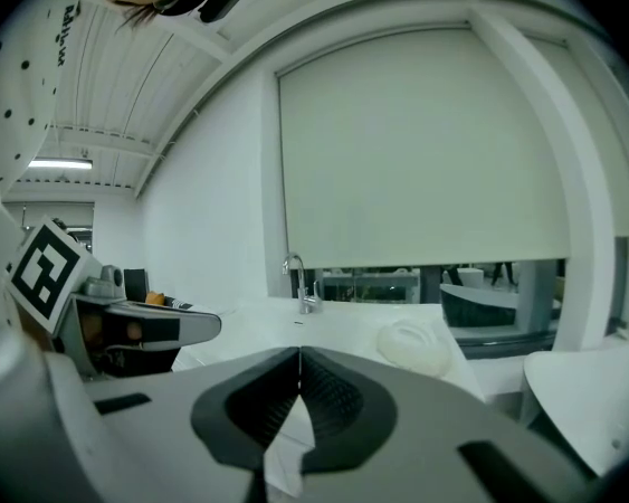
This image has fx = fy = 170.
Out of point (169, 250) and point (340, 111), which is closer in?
point (340, 111)

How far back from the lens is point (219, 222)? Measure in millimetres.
1026

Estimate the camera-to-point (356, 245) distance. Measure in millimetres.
816

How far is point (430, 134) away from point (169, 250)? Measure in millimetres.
2402

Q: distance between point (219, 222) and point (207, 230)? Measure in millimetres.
171

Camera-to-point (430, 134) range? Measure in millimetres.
636

